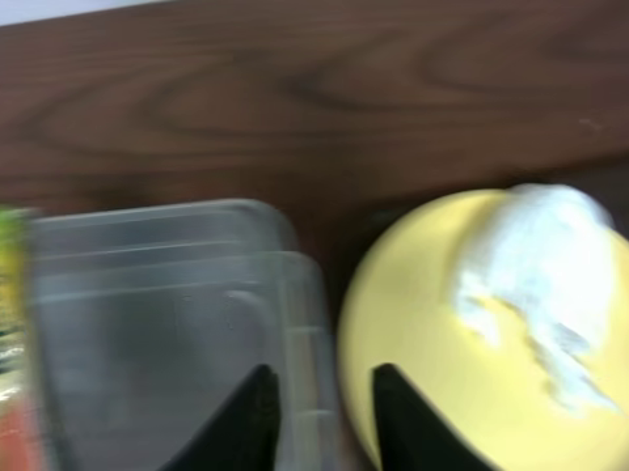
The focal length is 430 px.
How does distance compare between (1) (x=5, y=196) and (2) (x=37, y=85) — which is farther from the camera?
(2) (x=37, y=85)

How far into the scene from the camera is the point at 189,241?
0.272 metres

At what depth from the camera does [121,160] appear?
29.5cm

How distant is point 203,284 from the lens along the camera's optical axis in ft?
0.860

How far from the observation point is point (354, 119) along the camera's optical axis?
0.980ft

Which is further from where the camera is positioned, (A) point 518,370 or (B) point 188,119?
(B) point 188,119

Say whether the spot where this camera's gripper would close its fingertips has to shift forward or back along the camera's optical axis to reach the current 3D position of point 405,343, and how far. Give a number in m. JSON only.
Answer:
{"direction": "forward", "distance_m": 0.151}

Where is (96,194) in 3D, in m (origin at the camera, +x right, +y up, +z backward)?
(-0.146, 0.028, -0.286)

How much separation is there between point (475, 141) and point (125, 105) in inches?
9.85

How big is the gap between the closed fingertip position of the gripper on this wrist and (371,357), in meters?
0.148

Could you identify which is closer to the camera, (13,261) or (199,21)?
(13,261)

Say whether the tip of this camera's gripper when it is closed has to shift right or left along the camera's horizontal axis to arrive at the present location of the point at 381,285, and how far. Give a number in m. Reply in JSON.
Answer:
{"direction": "right", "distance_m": 0.038}

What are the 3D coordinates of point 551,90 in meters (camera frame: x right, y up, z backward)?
(0.170, 0.104, -0.301)

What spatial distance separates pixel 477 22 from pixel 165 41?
241mm

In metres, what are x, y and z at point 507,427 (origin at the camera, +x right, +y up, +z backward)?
(0.106, -0.105, -0.230)

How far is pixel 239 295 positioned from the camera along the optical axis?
0.849 ft

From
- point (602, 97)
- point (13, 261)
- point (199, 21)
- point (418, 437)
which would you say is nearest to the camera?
point (418, 437)

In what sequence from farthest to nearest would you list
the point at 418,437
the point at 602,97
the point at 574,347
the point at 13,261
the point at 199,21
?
the point at 199,21 → the point at 602,97 → the point at 13,261 → the point at 574,347 → the point at 418,437

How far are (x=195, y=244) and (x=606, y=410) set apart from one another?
25.6cm

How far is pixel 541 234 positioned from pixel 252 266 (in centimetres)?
16.8

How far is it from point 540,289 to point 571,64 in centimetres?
18.9

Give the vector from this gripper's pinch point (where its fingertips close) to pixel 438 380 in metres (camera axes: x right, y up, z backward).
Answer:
(0.070, -0.048, -0.144)

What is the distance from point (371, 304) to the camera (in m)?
0.240

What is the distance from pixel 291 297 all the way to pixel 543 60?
253 mm

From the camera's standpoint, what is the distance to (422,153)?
288 millimetres

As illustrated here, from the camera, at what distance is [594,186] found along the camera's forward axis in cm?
27.5

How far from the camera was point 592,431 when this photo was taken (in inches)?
8.93
